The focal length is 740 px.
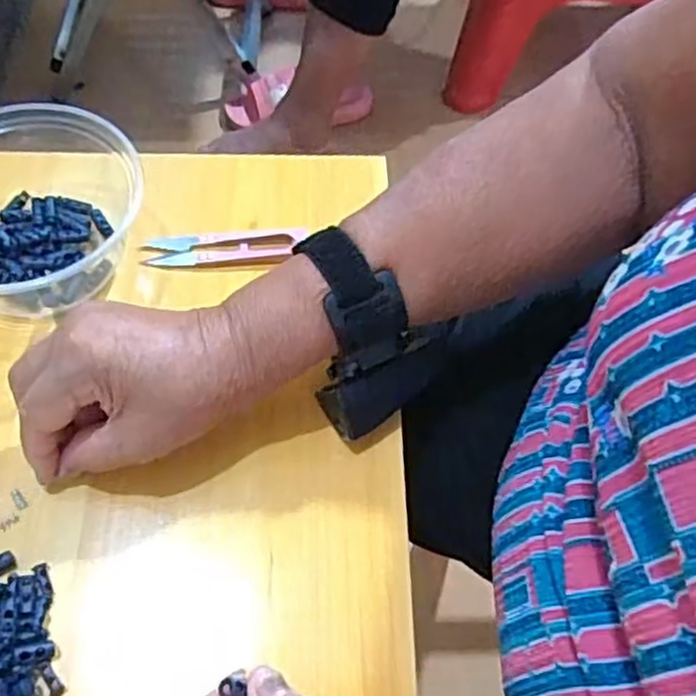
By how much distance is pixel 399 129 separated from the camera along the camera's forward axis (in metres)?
1.252

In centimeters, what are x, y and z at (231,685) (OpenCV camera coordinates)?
(-4.8, 13.0, 27.7)

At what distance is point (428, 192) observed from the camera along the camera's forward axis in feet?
1.118

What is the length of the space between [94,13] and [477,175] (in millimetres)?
1142

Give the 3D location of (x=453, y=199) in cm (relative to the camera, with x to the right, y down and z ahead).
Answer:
(4.3, -6.6, 33.7)

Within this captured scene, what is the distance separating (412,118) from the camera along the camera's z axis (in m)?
1.264

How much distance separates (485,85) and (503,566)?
41.43 inches

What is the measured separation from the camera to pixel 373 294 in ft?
1.128

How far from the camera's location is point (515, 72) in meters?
1.239

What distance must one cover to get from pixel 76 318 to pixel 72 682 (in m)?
0.166

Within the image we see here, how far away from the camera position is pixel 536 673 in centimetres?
31.1

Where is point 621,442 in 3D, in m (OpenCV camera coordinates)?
(0.088, 0.032, 0.258)

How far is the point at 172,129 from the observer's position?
46.85 inches

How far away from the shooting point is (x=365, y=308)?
34.5 cm

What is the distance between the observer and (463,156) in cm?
34.2
